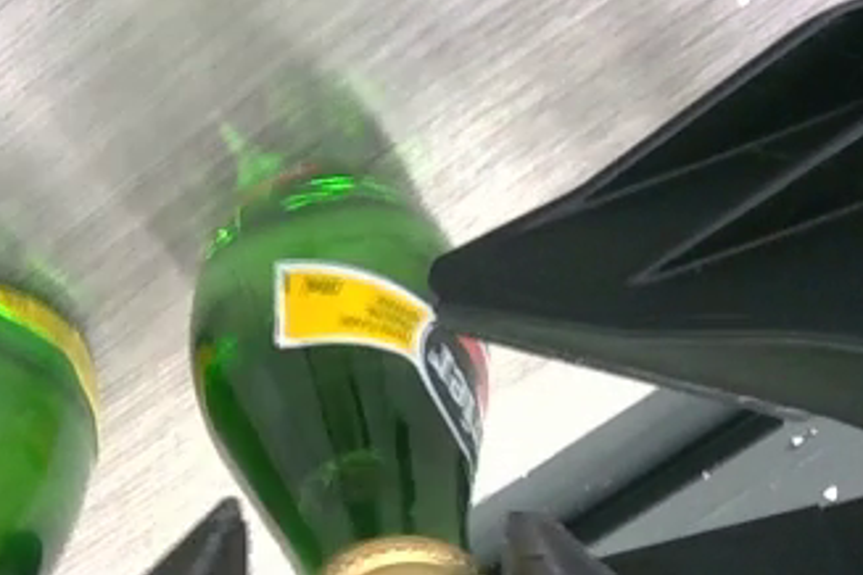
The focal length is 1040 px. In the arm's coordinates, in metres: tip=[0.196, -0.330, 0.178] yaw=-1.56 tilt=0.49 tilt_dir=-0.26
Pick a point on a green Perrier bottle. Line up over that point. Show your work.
Green Perrier bottle: pixel (339, 396)
Where the gripper would land: (385, 527)
Error right in the image ~ -0.004 m
Error up in the image ~ 0.008 m
Image right, in the arm's axes = (cos(yaw), sin(yaw)) = (cos(-1.56), sin(-1.56)) = (0.011, -1.000)
Image up, in the arm's axes = (-sin(yaw), cos(yaw)) = (1.000, 0.011)
Move = error right * image right + error up * image up = -0.004 * (0.011, -1.000) + 0.008 * (1.000, 0.011) = (0.008, 0.004) m
Target = tip + move = (0.196, -0.330) + (0.008, 0.004) = (0.204, -0.326) m
Length of the move = sqrt(0.008**2 + 0.004**2) = 0.009 m
Lined up already (within 0.02 m)? 0.009 < 0.02, so yes
